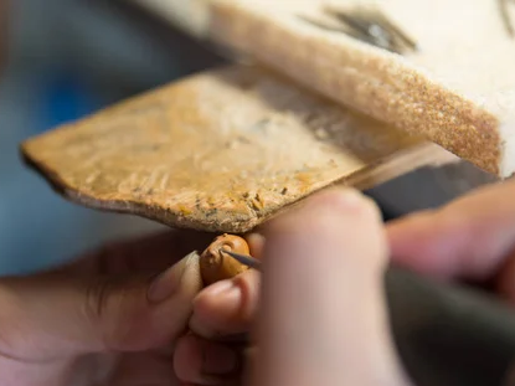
If you measured straight from the carved wooden plank at [220, 152] to the small wooden carving at [221, 260] with a ruler, what would you get (centimeters)? Leave out the unit.
=> 4.3
What length does the small wooden carving have (centimeters)? Leave out the unit.
=> 1.4
the depth at the carved wooden plank at [220, 152] (centimeters)? Leave out the unit.
=> 30.4
